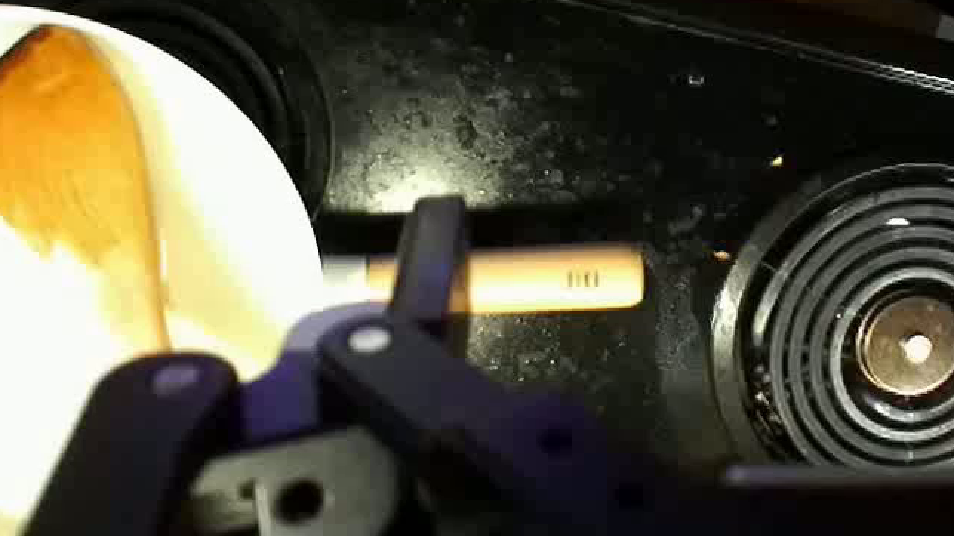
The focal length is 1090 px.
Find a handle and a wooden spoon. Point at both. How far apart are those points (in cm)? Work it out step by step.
Handle: pixel (556, 276), depth: about 55.4 cm
Wooden spoon: pixel (43, 128), depth: about 52.9 cm
Offset in the image plane: about 26.0 cm
Depth offset = 55.4 - 52.9 = 2.5 cm
Total distance = sqrt(offset in the image plane^2 + depth offset^2) = sqrt(26.0^2 + 2.5^2) = 26.1 cm
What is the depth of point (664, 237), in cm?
61.4
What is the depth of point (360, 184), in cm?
59.1
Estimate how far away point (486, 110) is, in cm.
59.4
